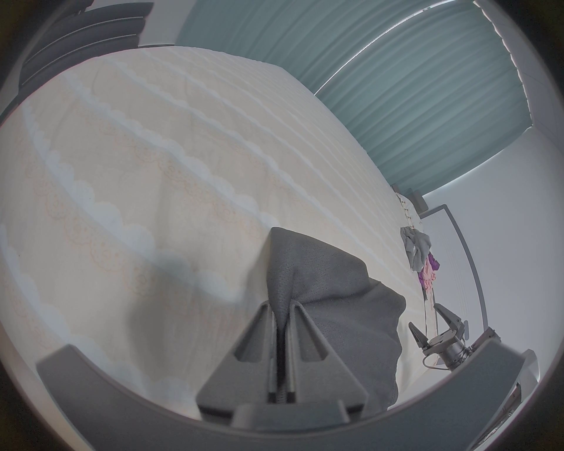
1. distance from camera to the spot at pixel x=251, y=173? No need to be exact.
16 centimetres
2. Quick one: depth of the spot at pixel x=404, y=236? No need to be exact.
61 centimetres
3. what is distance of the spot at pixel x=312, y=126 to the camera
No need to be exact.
38 centimetres
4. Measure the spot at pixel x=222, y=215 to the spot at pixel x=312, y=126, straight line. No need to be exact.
41 centimetres
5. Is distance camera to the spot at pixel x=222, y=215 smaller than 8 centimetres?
nope
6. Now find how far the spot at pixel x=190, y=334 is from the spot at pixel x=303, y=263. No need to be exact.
10 centimetres
